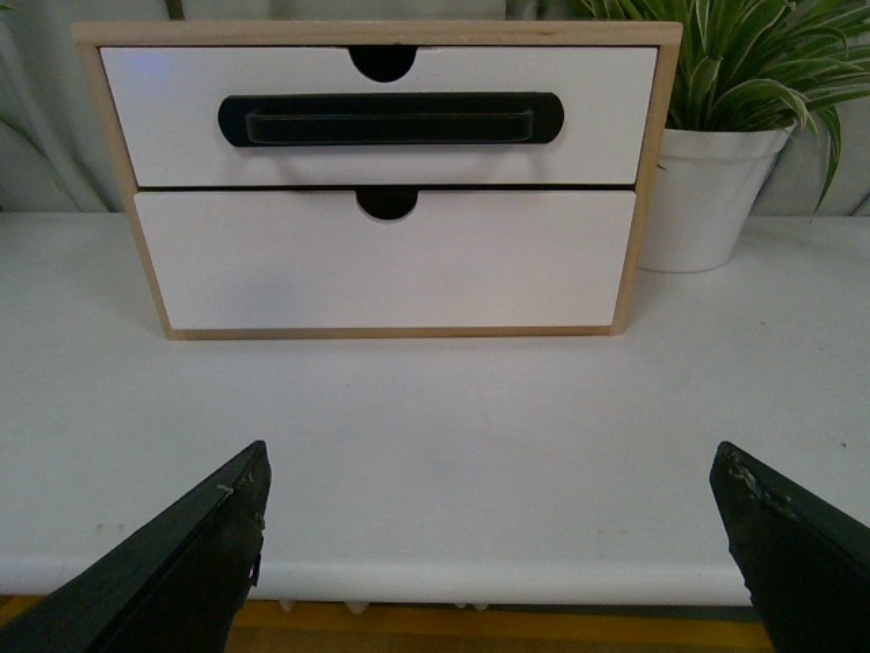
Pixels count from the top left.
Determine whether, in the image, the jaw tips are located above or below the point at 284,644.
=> above
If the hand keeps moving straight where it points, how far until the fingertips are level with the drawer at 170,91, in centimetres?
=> 26.3 centimetres
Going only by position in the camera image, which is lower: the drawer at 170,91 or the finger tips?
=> the finger tips
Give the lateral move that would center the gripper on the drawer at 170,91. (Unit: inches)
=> 6.4 inches left
